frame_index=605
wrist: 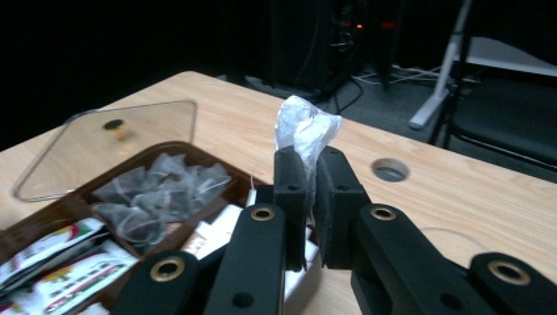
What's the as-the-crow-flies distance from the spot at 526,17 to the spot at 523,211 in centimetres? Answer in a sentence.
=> It's about 80.8 centimeters.
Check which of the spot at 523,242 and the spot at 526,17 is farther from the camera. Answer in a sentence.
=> The spot at 526,17 is farther.
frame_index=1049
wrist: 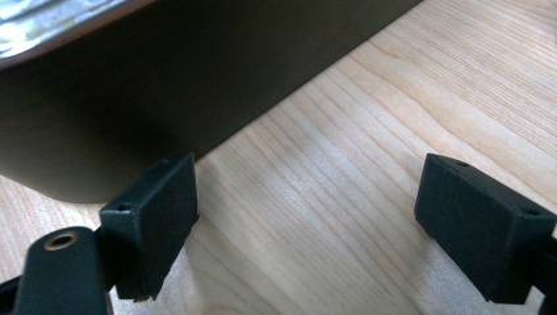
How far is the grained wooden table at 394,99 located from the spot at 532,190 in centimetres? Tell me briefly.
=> About 6.1 centimeters.
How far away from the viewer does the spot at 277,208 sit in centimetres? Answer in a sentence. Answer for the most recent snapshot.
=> It's about 10.3 centimeters away.
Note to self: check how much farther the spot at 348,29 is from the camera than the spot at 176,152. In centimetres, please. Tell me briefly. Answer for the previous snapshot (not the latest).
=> Roughly 145.2 centimeters.
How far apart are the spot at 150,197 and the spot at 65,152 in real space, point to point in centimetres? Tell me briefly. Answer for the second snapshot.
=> approx 2.9 centimeters
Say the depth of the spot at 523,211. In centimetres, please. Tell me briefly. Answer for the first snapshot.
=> Approximately 31.8 centimeters.
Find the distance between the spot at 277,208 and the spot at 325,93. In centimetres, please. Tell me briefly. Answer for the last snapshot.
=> Best guess: 5.7 centimeters.
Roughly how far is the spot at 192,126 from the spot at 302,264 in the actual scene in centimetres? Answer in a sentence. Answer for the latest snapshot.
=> It comes to 5.8 centimeters.
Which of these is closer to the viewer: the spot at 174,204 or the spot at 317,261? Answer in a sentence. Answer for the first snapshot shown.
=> The spot at 317,261 is closer.
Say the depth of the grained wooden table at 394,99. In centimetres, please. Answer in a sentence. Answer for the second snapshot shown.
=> The grained wooden table at 394,99 sits about 12.6 centimeters away.
